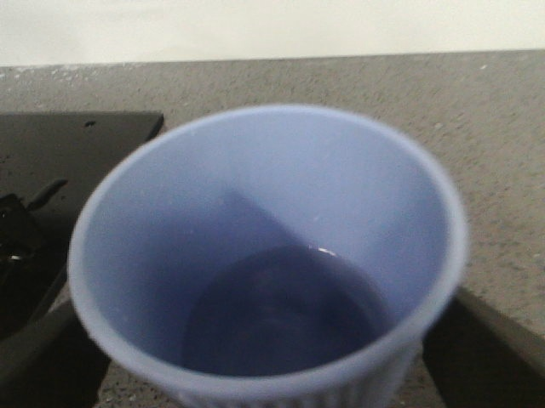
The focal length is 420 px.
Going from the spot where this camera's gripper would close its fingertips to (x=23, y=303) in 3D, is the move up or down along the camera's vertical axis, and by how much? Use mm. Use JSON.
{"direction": "down", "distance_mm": 21}

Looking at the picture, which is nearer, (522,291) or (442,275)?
(442,275)

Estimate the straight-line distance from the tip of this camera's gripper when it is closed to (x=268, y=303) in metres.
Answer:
0.023

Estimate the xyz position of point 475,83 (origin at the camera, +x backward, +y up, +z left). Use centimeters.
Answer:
(-31.7, 8.4, -15.0)

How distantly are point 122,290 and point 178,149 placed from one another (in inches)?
1.61

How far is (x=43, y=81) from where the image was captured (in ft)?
1.290

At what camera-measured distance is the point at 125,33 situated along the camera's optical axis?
1.275ft

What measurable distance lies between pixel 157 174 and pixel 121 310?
0.037m

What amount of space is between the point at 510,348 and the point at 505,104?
261 millimetres

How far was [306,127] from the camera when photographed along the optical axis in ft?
0.385

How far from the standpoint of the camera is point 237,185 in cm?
12.9

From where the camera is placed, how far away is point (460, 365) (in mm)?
99

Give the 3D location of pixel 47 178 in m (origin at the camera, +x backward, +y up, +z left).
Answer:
(-0.275, 0.011, 0.149)

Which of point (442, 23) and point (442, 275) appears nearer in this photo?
point (442, 275)

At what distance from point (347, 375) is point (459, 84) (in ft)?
0.994

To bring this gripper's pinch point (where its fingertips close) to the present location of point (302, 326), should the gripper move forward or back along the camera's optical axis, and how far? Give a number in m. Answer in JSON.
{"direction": "forward", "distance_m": 0.019}

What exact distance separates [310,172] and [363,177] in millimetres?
17

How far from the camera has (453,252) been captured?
99 mm

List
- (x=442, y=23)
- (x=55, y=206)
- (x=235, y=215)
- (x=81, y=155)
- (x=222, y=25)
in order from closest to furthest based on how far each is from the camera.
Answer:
(x=235, y=215) → (x=55, y=206) → (x=81, y=155) → (x=442, y=23) → (x=222, y=25)

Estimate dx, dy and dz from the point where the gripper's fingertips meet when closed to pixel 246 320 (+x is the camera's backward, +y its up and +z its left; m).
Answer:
(-0.020, -0.009, 0.010)

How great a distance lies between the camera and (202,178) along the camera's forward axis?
0.124 meters

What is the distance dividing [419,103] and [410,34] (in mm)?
81

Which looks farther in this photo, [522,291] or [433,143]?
[433,143]

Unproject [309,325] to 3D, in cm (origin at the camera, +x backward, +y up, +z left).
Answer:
(-13.6, -4.3, -1.1)

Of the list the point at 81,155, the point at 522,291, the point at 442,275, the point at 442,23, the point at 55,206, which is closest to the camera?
the point at 442,275

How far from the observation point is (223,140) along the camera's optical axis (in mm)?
122

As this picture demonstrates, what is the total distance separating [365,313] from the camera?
131 millimetres
